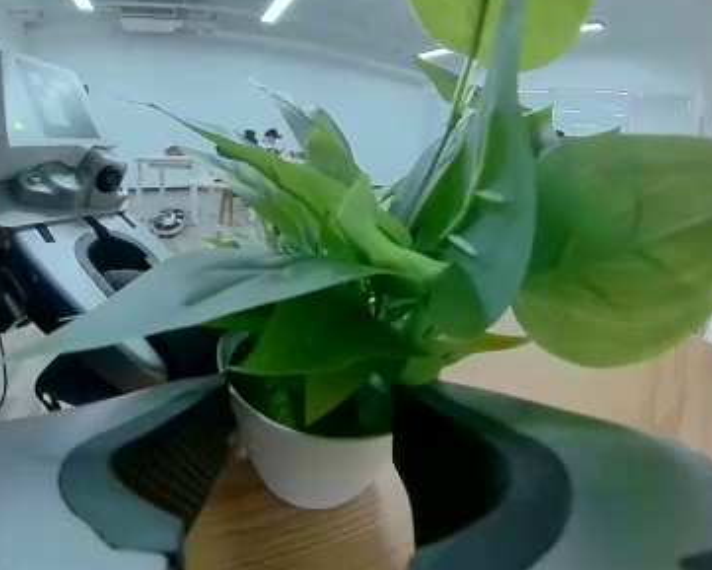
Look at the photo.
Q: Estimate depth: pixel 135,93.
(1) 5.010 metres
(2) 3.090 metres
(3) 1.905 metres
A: 2
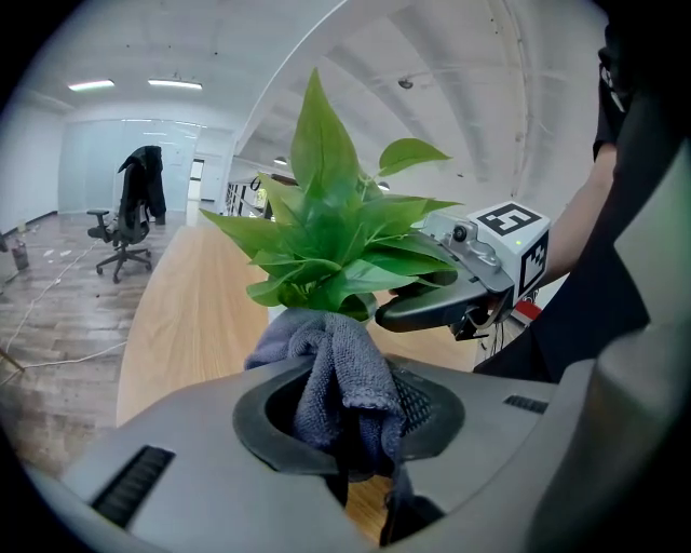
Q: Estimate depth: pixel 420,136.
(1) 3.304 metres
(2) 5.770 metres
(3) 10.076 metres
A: 1
